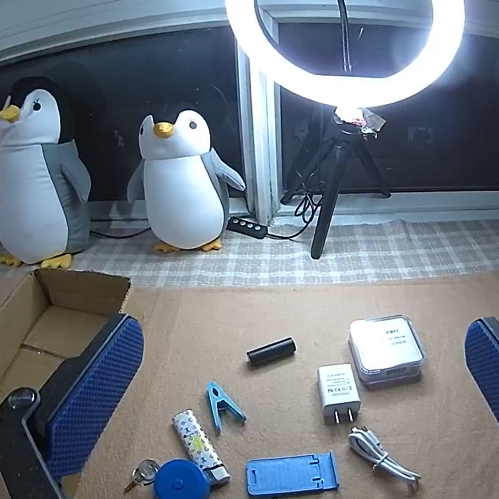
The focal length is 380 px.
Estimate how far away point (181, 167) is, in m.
0.502
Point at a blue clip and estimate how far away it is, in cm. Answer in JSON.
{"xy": [222, 405], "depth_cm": 33.3}
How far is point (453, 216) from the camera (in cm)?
64.7
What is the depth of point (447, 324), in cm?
42.9
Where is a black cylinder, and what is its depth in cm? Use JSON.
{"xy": [272, 352], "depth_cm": 38.7}
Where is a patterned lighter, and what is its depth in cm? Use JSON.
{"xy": [198, 445], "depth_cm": 28.8}
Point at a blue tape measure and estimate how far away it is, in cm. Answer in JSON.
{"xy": [179, 490], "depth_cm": 24.1}
